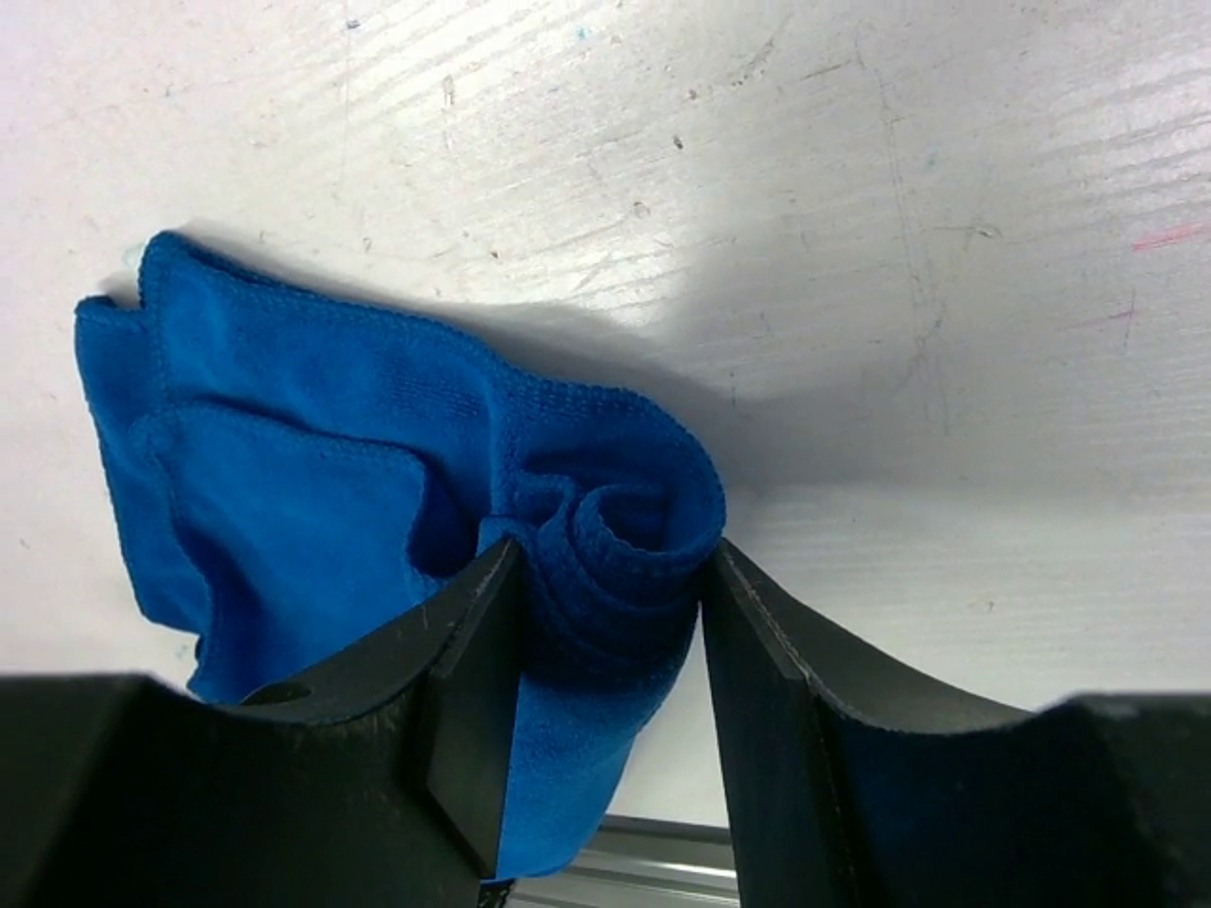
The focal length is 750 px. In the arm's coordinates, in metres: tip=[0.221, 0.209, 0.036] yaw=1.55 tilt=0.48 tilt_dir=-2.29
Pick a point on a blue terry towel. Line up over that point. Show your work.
Blue terry towel: at (313, 454)
Going straight down, the gripper lands at: (613, 555)
Error right in the image ≈ -0.088 m
Error up in the image ≈ -0.005 m, ignoring height (the point only appears above the landing spot because of the viewpoint)
Image right, in the arm's axes = (cos(yaw), sin(yaw)) = (cos(1.55), sin(1.55)) = (0.021, 1.000)
Image up, in the arm's axes = (-sin(yaw), cos(yaw)) = (-1.000, 0.021)
Move = error right × image right + error up × image up = -0.088 × (0.021, 1.000) + (-0.005) × (-1.000, 0.021) = (0.003, -0.088) m
Target = tip + move = (0.221, 0.209) + (0.003, -0.088) = (0.224, 0.121) m
Length of the move = √(0.003² + (-0.088)²) = 0.088 m
Lined up to begin with (within 0.02 m)? 0.088 ≥ 0.02, so no
